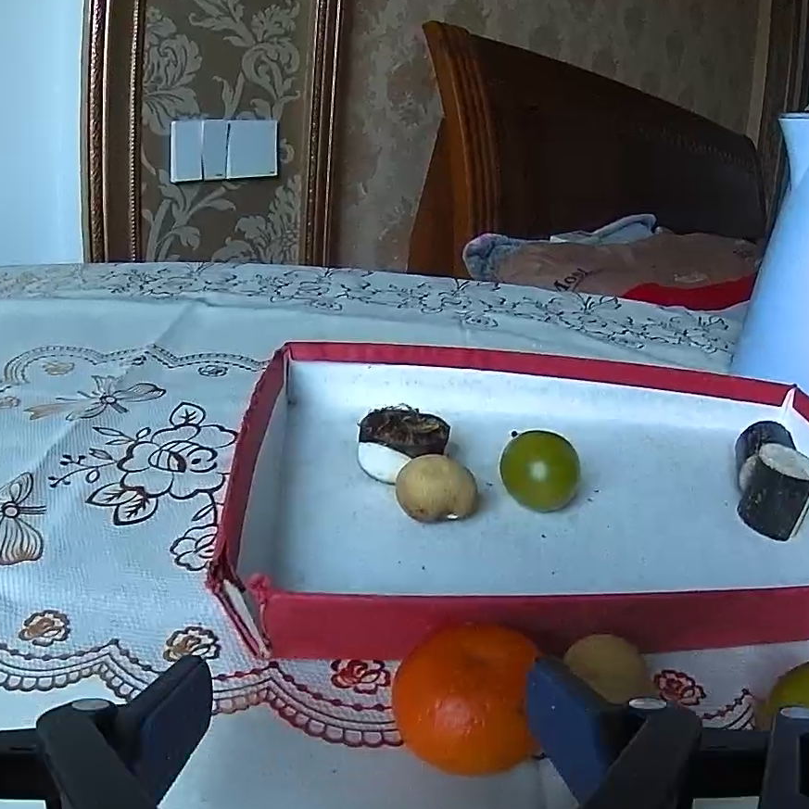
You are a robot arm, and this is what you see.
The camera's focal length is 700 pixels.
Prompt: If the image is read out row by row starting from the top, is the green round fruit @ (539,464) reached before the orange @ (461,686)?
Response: yes

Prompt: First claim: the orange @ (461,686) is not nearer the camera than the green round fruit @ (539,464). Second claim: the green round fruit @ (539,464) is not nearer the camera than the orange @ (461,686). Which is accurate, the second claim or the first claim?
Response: the second claim

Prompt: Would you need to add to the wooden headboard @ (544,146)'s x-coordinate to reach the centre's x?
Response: no

